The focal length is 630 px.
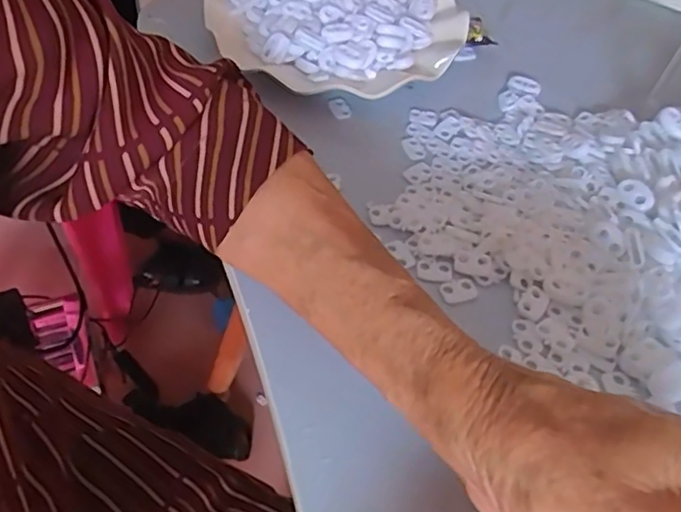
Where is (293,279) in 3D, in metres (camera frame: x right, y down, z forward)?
(-0.020, 0.009, 0.259)

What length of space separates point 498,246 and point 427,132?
0.102 meters

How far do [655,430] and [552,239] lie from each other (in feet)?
0.556

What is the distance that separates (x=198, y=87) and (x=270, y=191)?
67mm

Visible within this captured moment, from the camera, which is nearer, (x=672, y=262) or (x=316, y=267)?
(x=316, y=267)

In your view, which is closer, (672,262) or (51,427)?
(672,262)

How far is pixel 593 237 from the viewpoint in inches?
13.17

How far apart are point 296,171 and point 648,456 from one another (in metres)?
0.167

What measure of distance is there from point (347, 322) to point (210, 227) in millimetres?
83

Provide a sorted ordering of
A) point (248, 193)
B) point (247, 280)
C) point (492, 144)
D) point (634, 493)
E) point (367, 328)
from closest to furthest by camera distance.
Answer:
point (634, 493)
point (367, 328)
point (248, 193)
point (247, 280)
point (492, 144)

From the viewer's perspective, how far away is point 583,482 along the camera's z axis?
0.567 feet

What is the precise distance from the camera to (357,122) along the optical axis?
409mm

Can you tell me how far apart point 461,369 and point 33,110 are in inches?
7.69

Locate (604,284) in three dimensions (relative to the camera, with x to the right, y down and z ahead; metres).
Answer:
(0.130, 0.014, 0.319)

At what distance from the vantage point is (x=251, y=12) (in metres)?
0.445

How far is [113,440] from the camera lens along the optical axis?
1.265ft

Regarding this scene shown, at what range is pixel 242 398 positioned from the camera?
1062 mm

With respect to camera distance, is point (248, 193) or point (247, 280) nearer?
point (248, 193)

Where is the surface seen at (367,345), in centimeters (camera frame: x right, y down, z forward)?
(1.0, 3.3, 23.4)

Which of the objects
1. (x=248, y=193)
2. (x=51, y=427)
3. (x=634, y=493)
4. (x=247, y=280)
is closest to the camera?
(x=634, y=493)

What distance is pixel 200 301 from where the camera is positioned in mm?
1302

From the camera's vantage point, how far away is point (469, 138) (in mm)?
395

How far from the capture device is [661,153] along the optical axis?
36.8 cm
